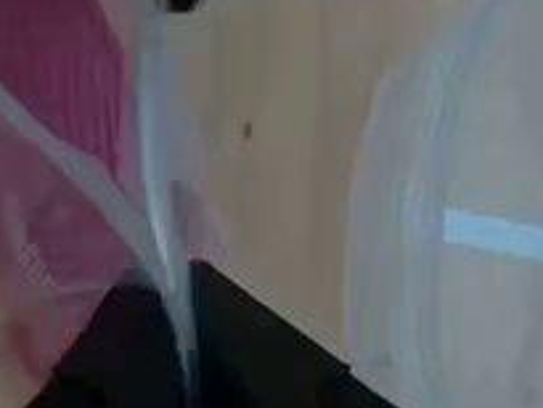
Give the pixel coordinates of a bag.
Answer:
(147,162)

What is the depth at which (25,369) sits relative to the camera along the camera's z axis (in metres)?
0.273

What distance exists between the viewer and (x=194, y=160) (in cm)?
29.8

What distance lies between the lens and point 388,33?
33.2cm

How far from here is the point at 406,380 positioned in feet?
1.100

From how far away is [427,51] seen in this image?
0.340 m

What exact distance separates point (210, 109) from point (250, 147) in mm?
19

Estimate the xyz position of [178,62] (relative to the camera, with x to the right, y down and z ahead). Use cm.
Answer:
(-3.2, -4.9, 29.6)

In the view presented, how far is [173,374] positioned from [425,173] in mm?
271

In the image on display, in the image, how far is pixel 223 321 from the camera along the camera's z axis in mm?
89

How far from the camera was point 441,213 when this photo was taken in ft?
1.122

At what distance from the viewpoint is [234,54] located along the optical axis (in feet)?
1.001

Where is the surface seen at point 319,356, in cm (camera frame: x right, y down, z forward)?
(0.4, 1.4, 8.1)

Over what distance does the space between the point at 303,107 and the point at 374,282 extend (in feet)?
0.225

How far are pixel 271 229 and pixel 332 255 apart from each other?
0.026 m
